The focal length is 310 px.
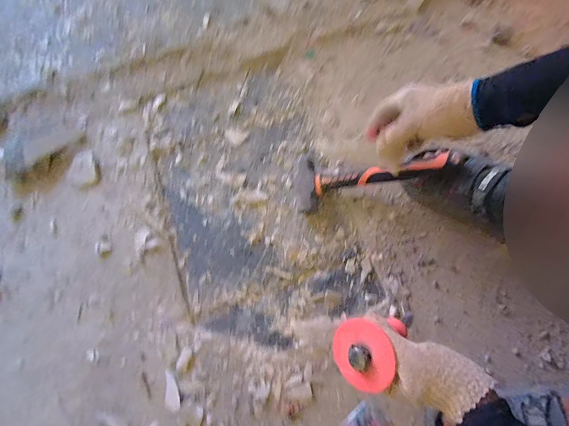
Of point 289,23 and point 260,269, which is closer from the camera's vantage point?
point 260,269

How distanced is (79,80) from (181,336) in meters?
0.581

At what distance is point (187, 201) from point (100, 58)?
0.404 metres

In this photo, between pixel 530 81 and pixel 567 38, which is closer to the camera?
pixel 530 81

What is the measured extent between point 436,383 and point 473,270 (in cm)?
29.0

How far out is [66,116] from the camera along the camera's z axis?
637 millimetres

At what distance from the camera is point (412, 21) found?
68.6cm

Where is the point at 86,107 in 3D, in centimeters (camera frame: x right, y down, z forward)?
(-42.0, -22.4, 65.0)

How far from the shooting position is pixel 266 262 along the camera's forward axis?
1.808 feet

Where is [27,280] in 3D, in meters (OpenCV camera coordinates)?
(-0.453, 0.120, 0.540)

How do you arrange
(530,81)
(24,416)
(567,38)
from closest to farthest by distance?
(530,81) → (24,416) → (567,38)

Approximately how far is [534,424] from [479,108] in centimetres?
40.4

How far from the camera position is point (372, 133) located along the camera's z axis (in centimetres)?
46.7

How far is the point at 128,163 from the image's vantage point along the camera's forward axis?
2.004ft

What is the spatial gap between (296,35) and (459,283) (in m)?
0.595

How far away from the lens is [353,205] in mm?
568

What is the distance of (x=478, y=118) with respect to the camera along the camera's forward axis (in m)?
0.360

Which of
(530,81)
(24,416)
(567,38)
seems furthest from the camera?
(567,38)

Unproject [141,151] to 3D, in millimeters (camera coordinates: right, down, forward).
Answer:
(-288, -125, 619)

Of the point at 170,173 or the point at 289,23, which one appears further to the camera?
the point at 289,23

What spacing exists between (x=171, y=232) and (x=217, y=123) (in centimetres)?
24.4

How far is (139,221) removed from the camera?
1.874ft

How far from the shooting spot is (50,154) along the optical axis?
24.02 inches
